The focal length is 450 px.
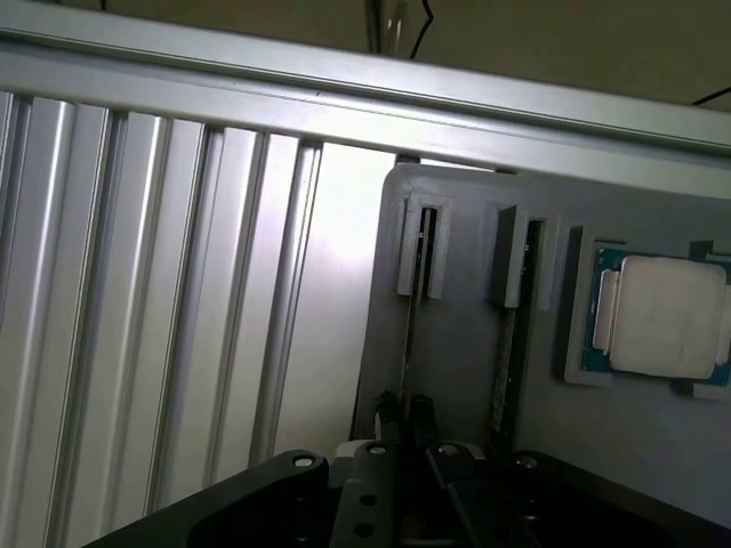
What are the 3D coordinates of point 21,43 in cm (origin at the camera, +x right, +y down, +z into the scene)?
(-14.1, -9.7, 18.3)

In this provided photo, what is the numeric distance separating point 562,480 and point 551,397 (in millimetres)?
84

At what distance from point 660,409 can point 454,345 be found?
84 millimetres

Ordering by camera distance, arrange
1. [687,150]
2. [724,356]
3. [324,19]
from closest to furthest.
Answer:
[724,356], [687,150], [324,19]

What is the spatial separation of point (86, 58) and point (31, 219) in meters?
0.070

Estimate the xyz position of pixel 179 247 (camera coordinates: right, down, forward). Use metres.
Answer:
(-0.075, -0.013, 0.182)

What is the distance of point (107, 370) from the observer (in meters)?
0.182

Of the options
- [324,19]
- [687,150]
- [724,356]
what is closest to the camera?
[724,356]

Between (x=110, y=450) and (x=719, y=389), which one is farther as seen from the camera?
(x=110, y=450)

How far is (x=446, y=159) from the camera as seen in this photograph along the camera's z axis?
0.587 ft

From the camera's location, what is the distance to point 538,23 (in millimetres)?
1026

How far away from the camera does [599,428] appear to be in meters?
0.172

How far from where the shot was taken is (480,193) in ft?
0.565

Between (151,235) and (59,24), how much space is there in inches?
3.59

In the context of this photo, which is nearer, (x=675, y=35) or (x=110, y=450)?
(x=110, y=450)

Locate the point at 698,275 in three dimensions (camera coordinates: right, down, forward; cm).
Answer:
(11.8, -0.1, 15.7)

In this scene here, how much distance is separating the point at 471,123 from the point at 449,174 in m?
0.026

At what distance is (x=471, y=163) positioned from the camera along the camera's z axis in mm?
179

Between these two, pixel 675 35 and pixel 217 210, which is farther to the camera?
pixel 675 35

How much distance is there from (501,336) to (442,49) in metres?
1.020

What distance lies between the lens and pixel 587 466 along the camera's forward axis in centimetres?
17.3

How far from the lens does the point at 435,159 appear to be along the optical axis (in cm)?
18.0

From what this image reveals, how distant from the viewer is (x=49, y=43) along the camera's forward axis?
0.182 m
